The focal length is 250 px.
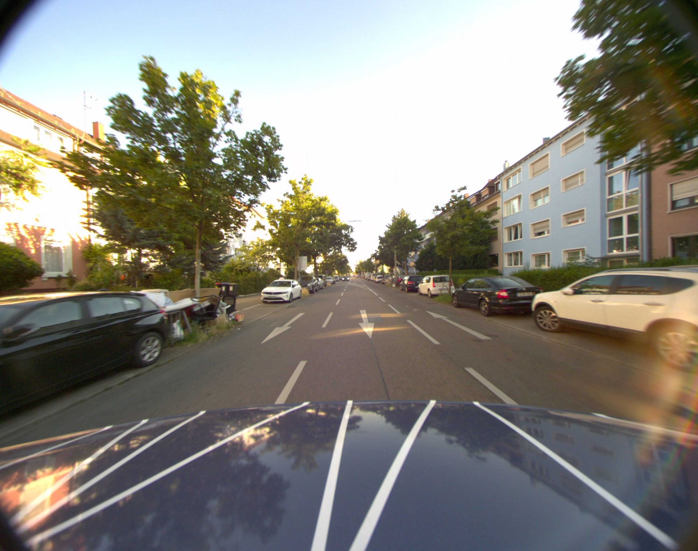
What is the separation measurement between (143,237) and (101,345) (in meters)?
8.13

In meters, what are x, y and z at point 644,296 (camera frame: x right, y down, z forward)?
(5.38, 0.34, 4.48)

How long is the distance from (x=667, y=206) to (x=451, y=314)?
1363 centimetres

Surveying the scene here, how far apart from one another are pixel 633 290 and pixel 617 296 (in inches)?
10.1

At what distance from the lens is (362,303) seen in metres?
15.0

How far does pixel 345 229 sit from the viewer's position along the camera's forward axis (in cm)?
3229

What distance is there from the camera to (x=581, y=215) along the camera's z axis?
17.9 meters

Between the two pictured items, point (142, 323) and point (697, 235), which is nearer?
point (142, 323)

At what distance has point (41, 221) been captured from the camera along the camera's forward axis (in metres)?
12.8

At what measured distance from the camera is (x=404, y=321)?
896 cm

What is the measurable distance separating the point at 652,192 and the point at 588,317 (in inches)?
608

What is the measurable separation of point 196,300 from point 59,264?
13.6 meters

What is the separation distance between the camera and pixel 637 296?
4576mm

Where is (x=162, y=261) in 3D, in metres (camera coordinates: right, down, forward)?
(-8.05, -0.70, 10.51)

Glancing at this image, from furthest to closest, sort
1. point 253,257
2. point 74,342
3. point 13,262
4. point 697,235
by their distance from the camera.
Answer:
point 253,257, point 697,235, point 13,262, point 74,342

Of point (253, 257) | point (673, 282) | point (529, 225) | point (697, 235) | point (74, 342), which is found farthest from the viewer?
point (253, 257)

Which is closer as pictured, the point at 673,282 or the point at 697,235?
the point at 673,282

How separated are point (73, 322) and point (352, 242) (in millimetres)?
31195

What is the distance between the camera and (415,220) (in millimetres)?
51871

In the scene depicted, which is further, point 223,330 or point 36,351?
point 223,330

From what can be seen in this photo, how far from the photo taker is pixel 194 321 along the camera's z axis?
267 inches

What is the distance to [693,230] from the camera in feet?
39.3

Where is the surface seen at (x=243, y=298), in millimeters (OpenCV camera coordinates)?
(-8628, 1651, 19862)
